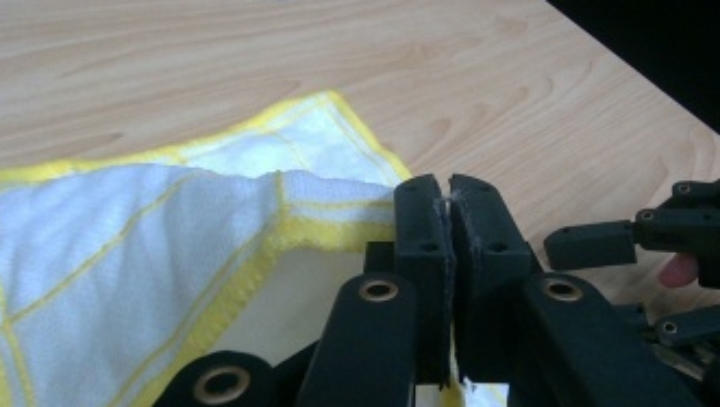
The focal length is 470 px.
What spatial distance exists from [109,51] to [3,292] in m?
0.142

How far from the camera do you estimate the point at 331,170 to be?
0.236 m

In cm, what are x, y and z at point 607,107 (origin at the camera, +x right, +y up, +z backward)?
(18.8, 7.3, -34.3)

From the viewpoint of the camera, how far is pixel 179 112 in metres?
0.242

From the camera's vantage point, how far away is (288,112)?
0.251 metres

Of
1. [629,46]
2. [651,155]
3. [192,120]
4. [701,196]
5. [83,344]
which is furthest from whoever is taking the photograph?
[629,46]

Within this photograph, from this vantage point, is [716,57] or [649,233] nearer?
[649,233]

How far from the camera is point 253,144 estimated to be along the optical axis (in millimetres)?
234

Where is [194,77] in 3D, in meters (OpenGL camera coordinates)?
(-0.088, 0.068, -0.260)

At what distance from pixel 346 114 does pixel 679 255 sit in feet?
0.590

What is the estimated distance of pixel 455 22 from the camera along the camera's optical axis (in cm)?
36.4

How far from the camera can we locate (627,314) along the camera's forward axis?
177mm

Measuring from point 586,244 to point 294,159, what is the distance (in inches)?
5.76

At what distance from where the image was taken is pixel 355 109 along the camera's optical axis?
0.273 m

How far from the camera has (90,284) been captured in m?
0.174

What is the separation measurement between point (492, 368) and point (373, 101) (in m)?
0.221

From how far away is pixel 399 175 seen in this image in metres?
0.240

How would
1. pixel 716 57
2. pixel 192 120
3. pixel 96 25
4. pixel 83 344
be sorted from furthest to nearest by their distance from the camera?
pixel 716 57 → pixel 96 25 → pixel 192 120 → pixel 83 344

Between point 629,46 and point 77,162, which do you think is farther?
point 629,46

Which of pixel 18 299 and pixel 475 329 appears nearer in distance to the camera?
pixel 475 329

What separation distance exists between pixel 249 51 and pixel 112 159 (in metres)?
0.108

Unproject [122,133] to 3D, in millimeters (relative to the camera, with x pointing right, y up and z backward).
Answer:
(-109, 32, -226)

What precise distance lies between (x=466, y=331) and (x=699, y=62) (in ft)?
1.787
